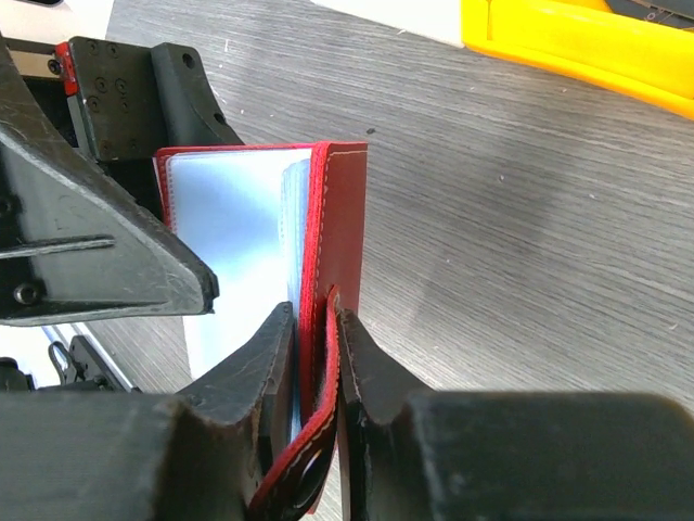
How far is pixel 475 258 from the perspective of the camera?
0.26m

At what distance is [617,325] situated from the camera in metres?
0.22

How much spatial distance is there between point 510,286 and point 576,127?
0.273 ft

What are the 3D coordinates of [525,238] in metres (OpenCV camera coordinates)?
(0.090, -0.011, 0.243)

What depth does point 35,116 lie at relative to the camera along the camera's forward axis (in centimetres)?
13.8

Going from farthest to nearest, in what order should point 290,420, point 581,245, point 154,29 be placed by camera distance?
point 154,29 > point 581,245 > point 290,420

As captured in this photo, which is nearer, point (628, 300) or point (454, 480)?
point (454, 480)

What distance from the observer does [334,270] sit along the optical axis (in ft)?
0.49

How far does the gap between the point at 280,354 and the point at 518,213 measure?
18.4 centimetres

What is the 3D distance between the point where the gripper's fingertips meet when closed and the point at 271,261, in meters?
0.03

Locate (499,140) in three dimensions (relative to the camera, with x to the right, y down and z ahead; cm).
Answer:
(8.1, -6.4, 25.3)

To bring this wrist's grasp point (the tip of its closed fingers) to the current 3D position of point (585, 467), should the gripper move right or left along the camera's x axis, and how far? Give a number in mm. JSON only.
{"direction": "right", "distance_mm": 26}

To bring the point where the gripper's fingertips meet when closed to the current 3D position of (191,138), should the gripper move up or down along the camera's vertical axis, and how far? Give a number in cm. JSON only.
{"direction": "up", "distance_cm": 7.1}

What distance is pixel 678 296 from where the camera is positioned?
0.20m

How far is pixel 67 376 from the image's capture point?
1.687 ft

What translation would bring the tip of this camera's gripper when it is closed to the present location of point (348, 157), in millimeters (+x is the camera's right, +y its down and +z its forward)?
(11, -50, 1)

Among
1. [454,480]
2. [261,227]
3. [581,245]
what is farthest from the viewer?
[581,245]

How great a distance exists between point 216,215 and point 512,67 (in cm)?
17.9

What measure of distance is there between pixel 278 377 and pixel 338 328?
0.109 feet

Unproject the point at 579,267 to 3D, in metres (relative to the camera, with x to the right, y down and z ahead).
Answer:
(0.110, 0.003, 0.227)

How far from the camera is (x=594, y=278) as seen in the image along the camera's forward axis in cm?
22.3

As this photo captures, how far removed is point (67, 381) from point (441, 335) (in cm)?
45.2

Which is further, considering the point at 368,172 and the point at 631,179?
the point at 368,172

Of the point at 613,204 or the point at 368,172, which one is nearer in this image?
the point at 613,204

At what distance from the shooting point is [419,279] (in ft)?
0.91

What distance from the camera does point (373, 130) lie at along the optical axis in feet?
0.99

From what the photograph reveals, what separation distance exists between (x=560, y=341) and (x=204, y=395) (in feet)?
0.66
